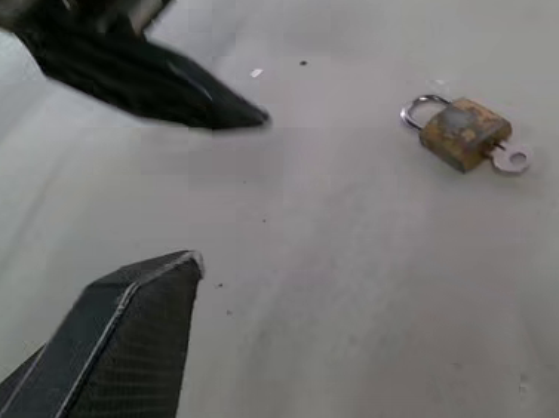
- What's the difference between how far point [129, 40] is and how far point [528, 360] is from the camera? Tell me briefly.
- Roughly 3.5 centimetres.
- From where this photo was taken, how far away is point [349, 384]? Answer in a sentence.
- It's roughly 15.9 centimetres from the lens.
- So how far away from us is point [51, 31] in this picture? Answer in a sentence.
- It's about 18.1 centimetres away.
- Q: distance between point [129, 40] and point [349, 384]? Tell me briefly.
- Around 11.7 centimetres, point to point.
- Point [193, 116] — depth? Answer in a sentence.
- Point [193, 116] sits about 18.0 centimetres away.
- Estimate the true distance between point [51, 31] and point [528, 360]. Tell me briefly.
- Approximately 16.3 centimetres.
